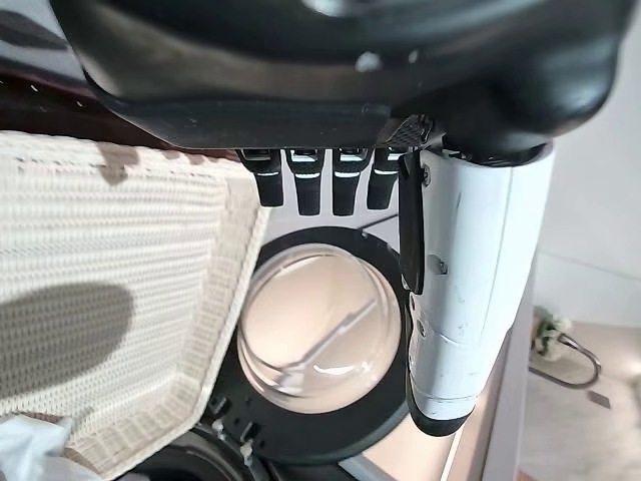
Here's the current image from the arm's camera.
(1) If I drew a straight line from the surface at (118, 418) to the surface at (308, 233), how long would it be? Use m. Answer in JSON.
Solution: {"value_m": 0.33}
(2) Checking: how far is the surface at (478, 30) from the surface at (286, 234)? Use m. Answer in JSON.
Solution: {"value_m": 0.48}
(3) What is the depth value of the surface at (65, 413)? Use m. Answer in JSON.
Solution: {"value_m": 0.31}
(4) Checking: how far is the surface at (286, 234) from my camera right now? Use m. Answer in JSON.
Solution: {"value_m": 0.52}
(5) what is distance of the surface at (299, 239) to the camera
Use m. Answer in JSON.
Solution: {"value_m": 0.51}
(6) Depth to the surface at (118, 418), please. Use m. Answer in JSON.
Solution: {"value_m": 0.37}
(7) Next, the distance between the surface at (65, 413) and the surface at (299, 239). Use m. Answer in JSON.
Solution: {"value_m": 0.33}
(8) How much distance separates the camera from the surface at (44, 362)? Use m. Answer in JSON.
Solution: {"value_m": 0.28}
